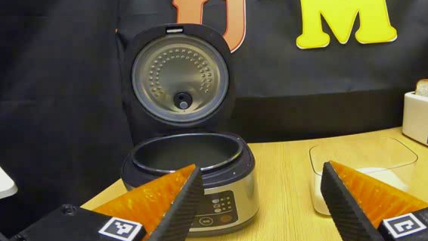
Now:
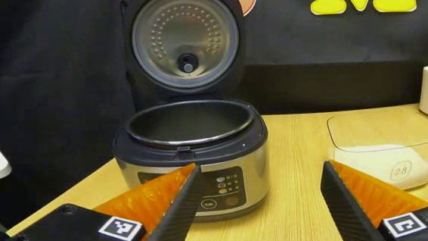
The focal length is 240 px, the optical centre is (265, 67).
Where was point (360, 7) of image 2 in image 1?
[343, 40]
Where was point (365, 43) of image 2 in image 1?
[348, 74]
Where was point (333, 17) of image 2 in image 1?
[318, 50]
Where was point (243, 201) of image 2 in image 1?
[236, 219]
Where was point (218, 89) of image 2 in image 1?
[211, 123]
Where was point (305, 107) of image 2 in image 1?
[293, 134]
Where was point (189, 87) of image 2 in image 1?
[184, 121]
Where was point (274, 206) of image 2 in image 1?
[263, 223]
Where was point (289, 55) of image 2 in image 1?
[277, 86]
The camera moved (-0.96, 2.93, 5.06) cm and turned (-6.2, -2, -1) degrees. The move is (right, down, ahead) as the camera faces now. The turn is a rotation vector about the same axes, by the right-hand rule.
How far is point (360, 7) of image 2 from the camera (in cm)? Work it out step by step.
Match in image 1: (343, 40)
Lens distortion: too large to triangulate
Estimated depth ~ 65.6 cm
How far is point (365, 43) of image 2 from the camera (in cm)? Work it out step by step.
Match in image 1: (348, 74)
Lens distortion: too large to triangulate
Estimated depth ~ 67.3 cm
